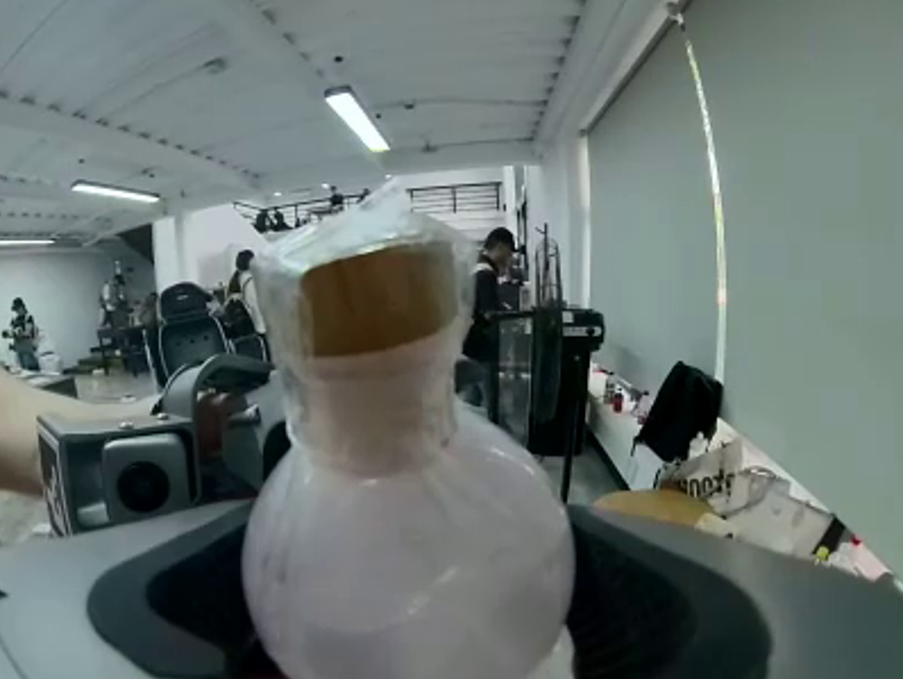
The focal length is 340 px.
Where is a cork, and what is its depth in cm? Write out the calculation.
Pixel: (373, 300)
Opposite edges: (370, 252), (386, 349)
Apparent size = sqrt((386 - 370)^2 + (349 - 252)^2) = 98 px
True size: about 1.9 cm
Depth = focal length * true size / apparent size = 340 * 1.9 / 98 = 6.6 cm
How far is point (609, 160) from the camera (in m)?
2.42
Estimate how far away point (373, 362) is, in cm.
6.7
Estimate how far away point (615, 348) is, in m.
2.66
